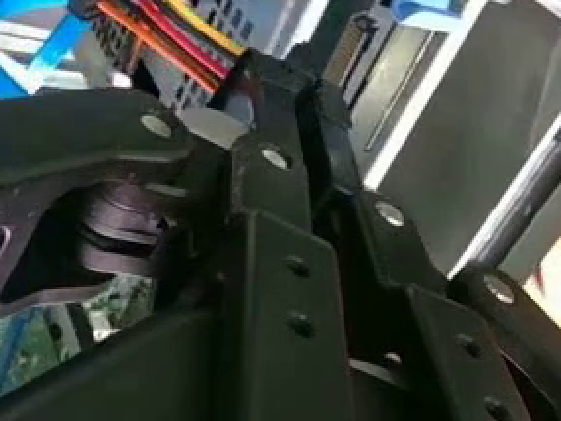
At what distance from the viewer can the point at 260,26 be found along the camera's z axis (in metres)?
0.199

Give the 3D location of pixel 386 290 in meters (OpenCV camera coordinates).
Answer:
(0.014, 0.011, 0.109)

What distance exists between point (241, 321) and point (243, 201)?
3.0 centimetres

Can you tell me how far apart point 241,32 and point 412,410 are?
0.454 ft

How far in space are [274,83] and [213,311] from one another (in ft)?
0.223

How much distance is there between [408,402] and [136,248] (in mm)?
43

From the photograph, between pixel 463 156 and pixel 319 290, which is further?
pixel 463 156

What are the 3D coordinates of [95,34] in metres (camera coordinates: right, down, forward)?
(-0.068, -0.065, 0.280)

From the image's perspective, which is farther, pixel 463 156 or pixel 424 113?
pixel 424 113

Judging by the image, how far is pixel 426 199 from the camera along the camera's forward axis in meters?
0.267

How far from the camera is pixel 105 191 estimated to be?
0.351ft

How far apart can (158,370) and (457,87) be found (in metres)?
0.209

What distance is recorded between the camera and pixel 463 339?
3.86 inches

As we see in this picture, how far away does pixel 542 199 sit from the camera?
0.229m

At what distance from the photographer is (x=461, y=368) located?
9.1 cm

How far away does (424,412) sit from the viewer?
0.090 metres

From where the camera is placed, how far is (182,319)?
0.085 meters

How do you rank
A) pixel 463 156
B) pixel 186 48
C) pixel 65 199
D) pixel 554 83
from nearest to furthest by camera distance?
pixel 65 199
pixel 186 48
pixel 554 83
pixel 463 156

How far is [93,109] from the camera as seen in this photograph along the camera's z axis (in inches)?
4.13

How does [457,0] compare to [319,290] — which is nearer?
[319,290]

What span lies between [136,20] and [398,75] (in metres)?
0.068

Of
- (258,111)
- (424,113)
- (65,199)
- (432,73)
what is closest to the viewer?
(65,199)

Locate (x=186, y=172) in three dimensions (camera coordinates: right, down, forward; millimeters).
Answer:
(-14, -6, 115)
